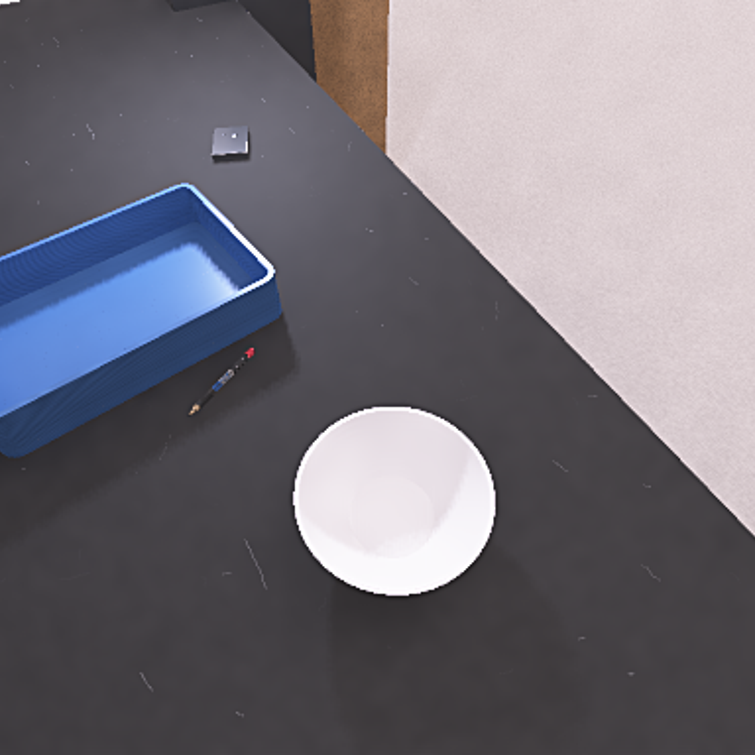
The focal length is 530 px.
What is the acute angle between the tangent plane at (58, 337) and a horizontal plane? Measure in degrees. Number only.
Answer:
0
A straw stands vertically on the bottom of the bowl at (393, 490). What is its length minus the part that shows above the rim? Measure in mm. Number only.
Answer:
53
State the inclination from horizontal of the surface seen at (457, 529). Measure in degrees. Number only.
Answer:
49
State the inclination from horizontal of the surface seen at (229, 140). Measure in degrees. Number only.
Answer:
0
